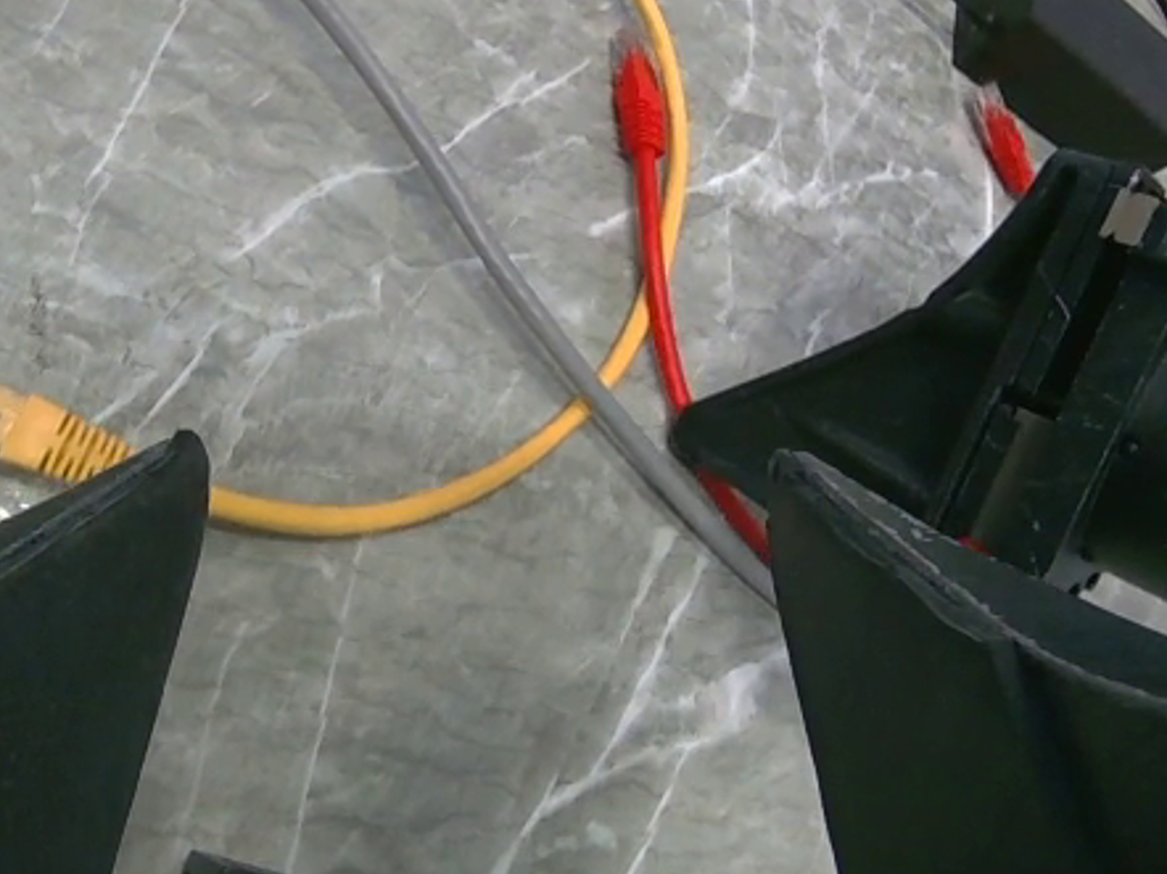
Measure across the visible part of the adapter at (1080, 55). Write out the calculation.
True size ≈ 6.3 cm
Endpoints: (1027, 119), (1125, 2)
Apparent size = sqrt((1125 - 1027)^2 + (119 - 2)^2) = 153 px
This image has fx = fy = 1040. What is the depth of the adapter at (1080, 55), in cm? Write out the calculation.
Depth = focal length * true size / apparent size = 1040 * 6.3 / 153 = 42.8 cm
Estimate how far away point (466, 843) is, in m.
0.23
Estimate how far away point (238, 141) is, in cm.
24.6
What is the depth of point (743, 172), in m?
0.33
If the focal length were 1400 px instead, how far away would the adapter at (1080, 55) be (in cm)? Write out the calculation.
Depth = focal length * true size / apparent size = 1400 * 6.3 / 153 = 57.6 cm
